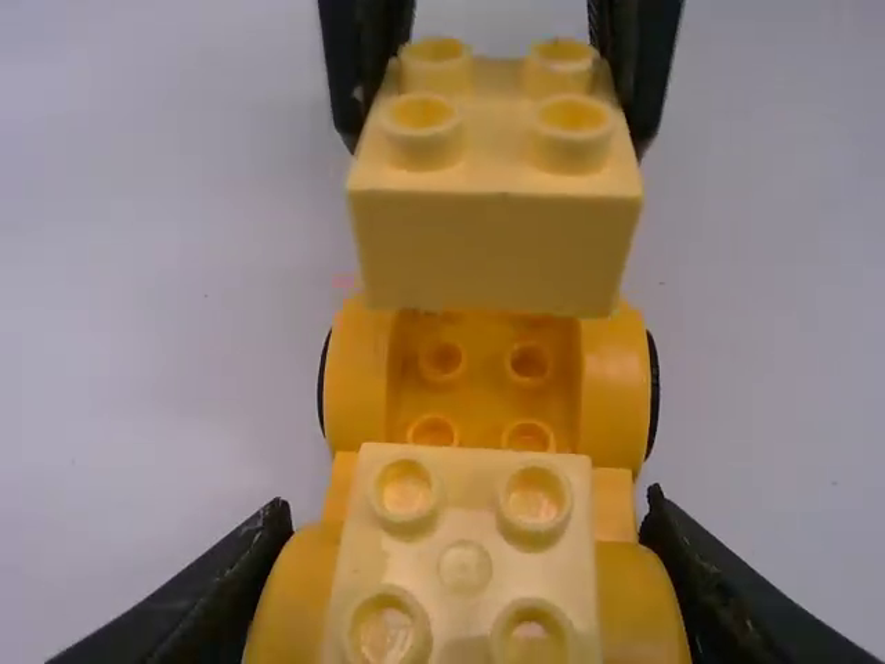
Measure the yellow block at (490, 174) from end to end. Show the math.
Real span ≈ 3.3 cm
Edge pixels: (352, 168), (641, 182)
Span in pixels = √((641 − 352)² + (182 − 168)²) = 289 px
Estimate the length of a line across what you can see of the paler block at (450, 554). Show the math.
Real span ≈ 3.2 cm
Edge pixels: (339, 554), (593, 554)
Span in pixels = 593 − 339 = 254 px
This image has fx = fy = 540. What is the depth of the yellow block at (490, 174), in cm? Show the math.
Depth = focal length × real span ÷ span in pixels = 540 × 3.3 ÷ 289 = 6.2 cm
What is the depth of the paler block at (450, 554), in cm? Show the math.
Depth = focal length × real span ÷ span in pixels = 540 × 3.2 ÷ 254 = 6.8 cm
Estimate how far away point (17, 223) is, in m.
0.167
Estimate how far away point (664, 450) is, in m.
0.114
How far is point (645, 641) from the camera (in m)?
0.064
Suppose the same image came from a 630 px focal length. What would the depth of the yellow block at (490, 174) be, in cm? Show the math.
Depth = focal length × real span ÷ span in pixels = 630 × 3.3 ÷ 289 = 7.2 cm
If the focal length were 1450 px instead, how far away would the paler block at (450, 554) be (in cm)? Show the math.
Depth = focal length × real span ÷ span in pixels = 1450 × 3.2 ÷ 254 = 18.3 cm
